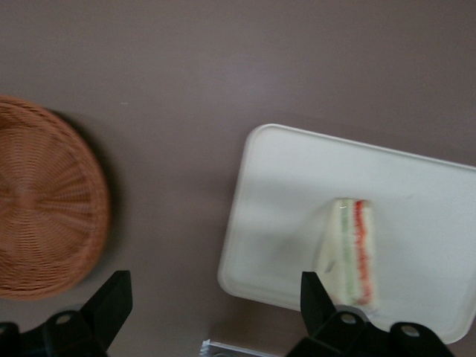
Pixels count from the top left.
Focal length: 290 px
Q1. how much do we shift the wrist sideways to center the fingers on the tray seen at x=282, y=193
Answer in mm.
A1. Roughly 76 mm right.

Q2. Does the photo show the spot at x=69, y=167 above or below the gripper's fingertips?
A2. In the photo, the spot at x=69, y=167 is above the gripper's fingertips.

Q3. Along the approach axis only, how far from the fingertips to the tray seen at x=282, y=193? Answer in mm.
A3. Roughly 258 mm.

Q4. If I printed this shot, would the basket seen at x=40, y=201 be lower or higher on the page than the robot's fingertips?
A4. In the shot, the basket seen at x=40, y=201 appears higher than the robot's fingertips.

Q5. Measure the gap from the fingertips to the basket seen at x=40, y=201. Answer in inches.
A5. The gap is 15.7 in.

